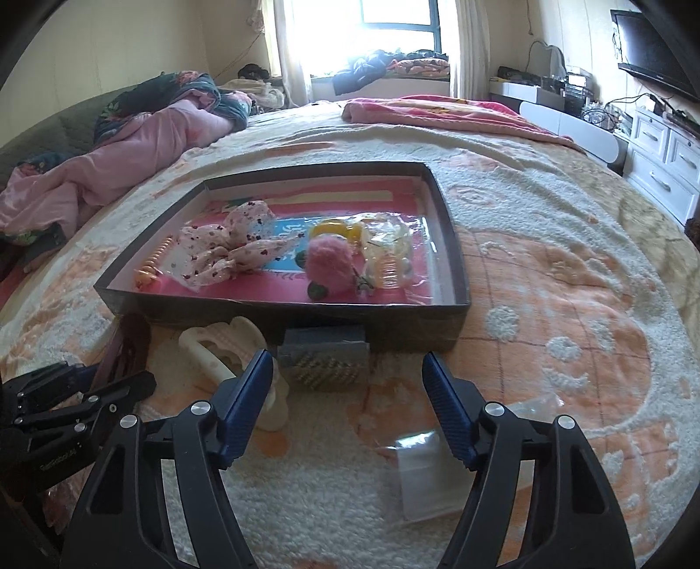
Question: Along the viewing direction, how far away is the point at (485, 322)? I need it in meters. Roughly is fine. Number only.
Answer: 0.15

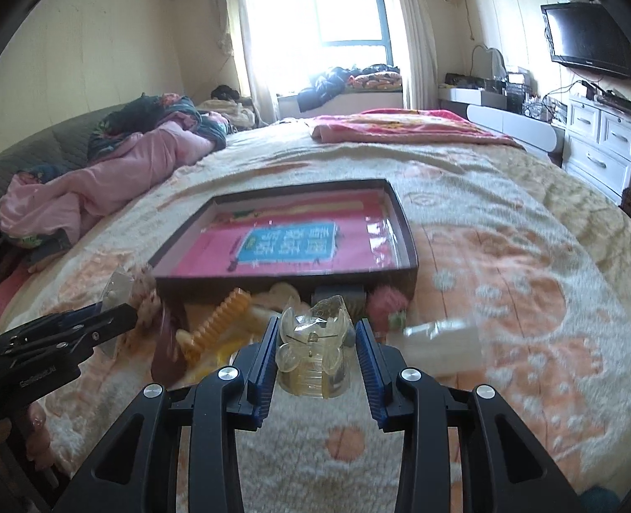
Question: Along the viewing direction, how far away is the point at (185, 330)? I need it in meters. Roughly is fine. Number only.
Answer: 0.22

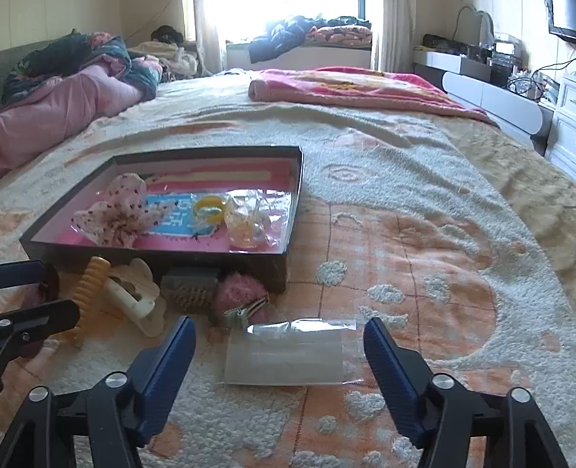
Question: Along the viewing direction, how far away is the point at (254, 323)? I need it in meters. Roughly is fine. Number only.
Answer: 0.19

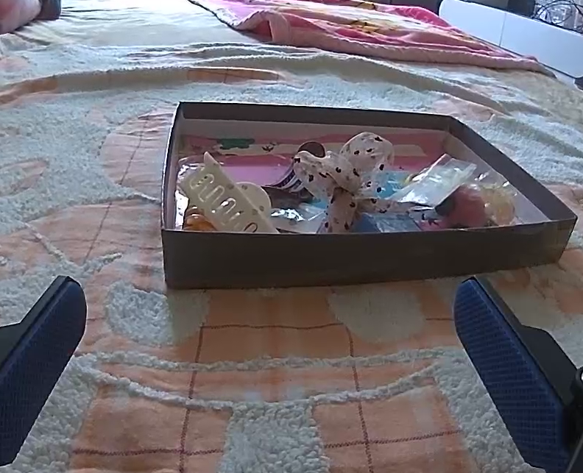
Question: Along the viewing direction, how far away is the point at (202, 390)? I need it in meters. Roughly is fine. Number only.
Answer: 0.19

